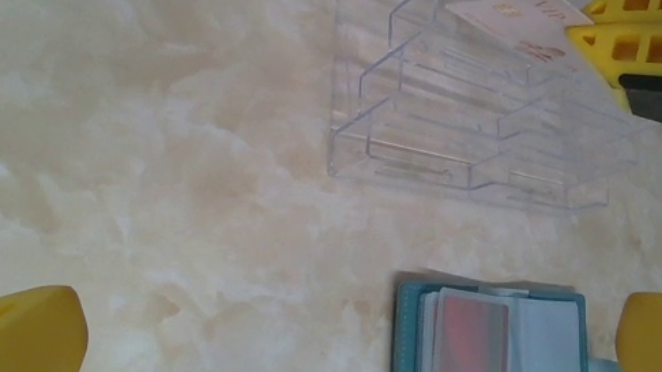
[request] is the pale card at (519, 18) on the gripper's right side
[reply] yep
[request] would 23 cm of forward travel leave the gripper short of the pale card at (519, 18)
[reply] nope
